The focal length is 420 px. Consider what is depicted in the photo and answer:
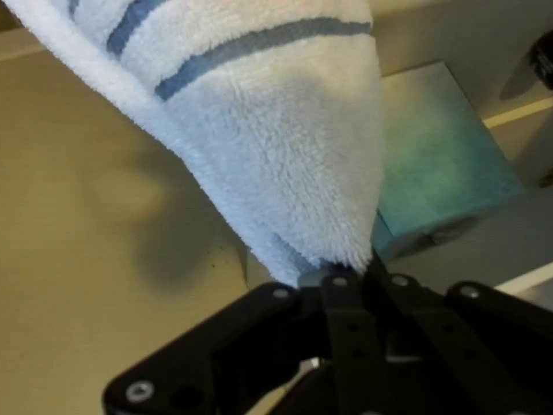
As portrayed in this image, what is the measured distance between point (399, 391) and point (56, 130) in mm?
1038

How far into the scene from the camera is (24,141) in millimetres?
943

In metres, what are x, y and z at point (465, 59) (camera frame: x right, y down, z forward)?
(0.163, -0.128, 0.368)

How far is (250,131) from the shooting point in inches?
5.87

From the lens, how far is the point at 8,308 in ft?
2.710

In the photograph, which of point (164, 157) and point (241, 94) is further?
point (164, 157)

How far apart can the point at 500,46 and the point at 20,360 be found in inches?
36.14

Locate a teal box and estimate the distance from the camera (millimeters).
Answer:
[436,155], 326 millimeters

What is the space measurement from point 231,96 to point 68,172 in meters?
0.888

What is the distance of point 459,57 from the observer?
36.2 cm

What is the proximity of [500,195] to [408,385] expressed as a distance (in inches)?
10.76

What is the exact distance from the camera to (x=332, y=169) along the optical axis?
0.490 feet

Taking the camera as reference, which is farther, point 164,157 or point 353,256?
point 164,157

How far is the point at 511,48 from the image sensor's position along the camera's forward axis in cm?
38.6

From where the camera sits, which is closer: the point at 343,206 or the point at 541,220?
the point at 343,206

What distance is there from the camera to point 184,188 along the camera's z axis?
3.003ft

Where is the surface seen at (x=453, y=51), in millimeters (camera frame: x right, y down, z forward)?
(145, -128, 349)

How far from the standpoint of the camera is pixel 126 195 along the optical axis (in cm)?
90.5
